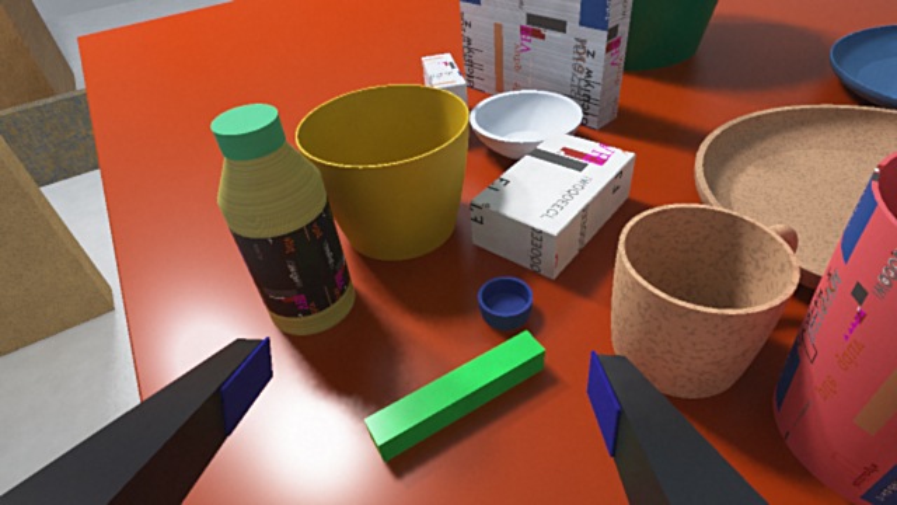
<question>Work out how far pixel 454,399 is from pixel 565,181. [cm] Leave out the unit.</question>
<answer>16.0</answer>
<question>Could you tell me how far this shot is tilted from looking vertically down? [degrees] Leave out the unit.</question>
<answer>49</answer>
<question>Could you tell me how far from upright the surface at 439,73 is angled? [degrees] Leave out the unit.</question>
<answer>89</answer>
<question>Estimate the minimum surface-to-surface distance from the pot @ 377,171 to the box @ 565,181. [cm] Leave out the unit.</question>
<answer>1.0</answer>
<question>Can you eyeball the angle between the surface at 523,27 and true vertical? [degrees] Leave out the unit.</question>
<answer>0</answer>
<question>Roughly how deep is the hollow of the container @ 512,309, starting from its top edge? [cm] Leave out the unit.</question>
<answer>1.1</answer>
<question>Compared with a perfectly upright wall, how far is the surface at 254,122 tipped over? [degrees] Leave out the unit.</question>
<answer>88</answer>
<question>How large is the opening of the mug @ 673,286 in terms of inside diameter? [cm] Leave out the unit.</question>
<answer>6.7</answer>
